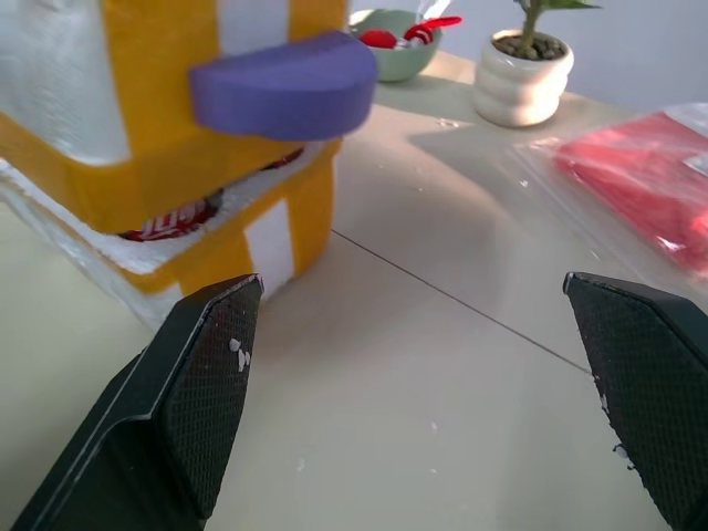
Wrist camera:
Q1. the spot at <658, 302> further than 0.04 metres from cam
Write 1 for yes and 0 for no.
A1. 1

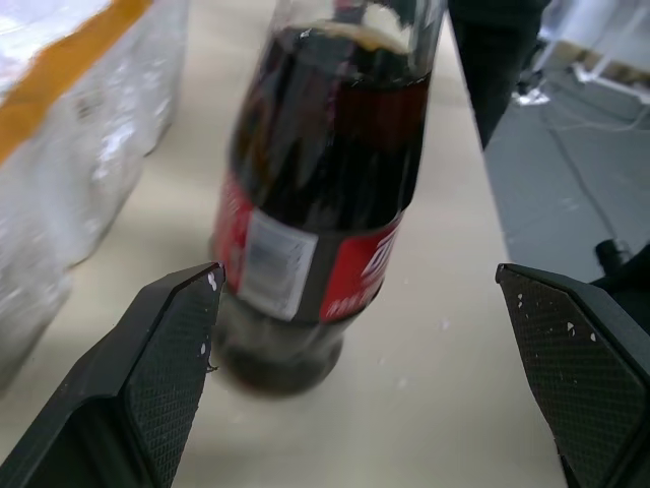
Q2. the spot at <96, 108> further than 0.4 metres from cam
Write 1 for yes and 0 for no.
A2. 0

